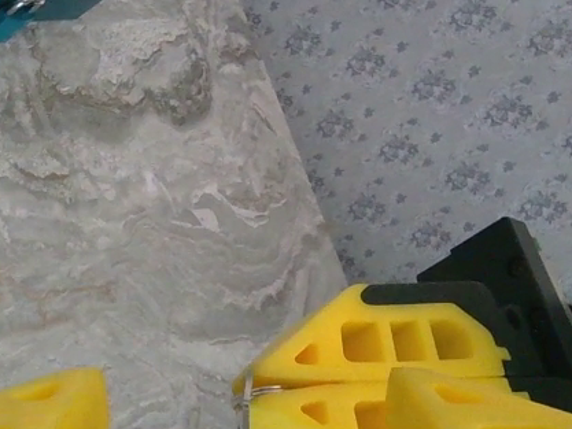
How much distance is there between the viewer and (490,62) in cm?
61.7

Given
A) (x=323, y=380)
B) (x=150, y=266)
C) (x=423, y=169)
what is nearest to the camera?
(x=323, y=380)

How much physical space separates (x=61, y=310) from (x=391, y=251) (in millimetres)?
491

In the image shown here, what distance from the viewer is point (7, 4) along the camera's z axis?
0.294 metres

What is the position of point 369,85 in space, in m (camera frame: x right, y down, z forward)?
(0.103, -0.160, 0.674)

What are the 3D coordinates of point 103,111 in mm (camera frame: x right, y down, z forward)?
(-134, -76, 384)

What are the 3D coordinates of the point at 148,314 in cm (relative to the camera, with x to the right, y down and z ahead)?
(-9.6, 7.0, 37.0)

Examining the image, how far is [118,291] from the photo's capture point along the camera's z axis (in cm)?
35.1

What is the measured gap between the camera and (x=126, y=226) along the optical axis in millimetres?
373

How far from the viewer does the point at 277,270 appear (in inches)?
21.22

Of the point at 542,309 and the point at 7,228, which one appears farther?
the point at 7,228

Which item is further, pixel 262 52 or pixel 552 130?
pixel 262 52

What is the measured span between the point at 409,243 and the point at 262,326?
0.290 meters

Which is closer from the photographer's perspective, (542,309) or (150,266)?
(542,309)

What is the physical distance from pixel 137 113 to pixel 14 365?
0.216 m

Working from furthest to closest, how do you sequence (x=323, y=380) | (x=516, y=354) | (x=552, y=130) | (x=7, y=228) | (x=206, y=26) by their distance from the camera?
1. (x=552, y=130)
2. (x=206, y=26)
3. (x=7, y=228)
4. (x=516, y=354)
5. (x=323, y=380)

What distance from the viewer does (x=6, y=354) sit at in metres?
0.272

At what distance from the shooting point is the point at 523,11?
1.939 feet

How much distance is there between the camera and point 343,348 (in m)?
0.142

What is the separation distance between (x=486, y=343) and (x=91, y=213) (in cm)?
27.4

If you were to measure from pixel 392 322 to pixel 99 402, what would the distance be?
0.078 metres

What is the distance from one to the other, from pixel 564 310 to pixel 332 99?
559 mm

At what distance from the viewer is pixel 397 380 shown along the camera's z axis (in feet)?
0.296
